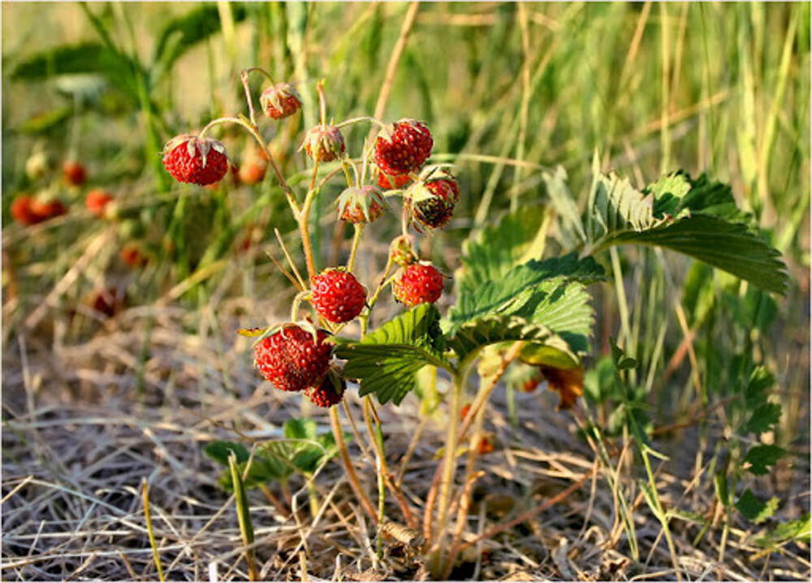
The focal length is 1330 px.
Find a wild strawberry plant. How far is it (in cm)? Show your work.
Position in the image: (480, 307)
Endpoints: (168, 170), (777, 292)
Size in the image = sqrt((777 - 168)^2 + (292 - 170)^2) = 621 px
Physical size ≈ 13.4 cm
Distance from the camera = focal length * physical size / size in the image = 1330 * 13.4 / 621 = 28.7 cm
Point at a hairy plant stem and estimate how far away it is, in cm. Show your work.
Position in the image: (447, 469)
Endpoints: (434, 575), (460, 369)
Size in the image = sqrt((460 - 434)^2 + (575 - 369)^2) = 208 px
Physical size ≈ 4.8 cm
Distance from the camera = focal length * physical size / size in the image = 1330 * 4.8 / 208 = 30.7 cm
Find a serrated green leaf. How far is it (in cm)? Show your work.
Position in the image: (714, 248)
Endpoints: (605, 237), (785, 268)
Size in the image = sqrt((785 - 605)^2 + (268 - 237)^2) = 183 px
Physical size ≈ 4.1 cm
Distance from the camera = focal length * physical size / size in the image = 1330 * 4.1 / 183 = 29.8 cm
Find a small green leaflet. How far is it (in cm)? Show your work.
Position in the image: (534, 295)
Endpoints: (450, 310), (602, 278)
Size in the image = sqrt((602 - 450)^2 + (310 - 278)^2) = 155 px
Physical size ≈ 3.3 cm
Distance from the camera = focal length * physical size / size in the image = 1330 * 3.3 / 155 = 28.3 cm
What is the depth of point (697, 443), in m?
0.404
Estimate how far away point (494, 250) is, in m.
0.337
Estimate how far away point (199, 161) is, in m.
0.276
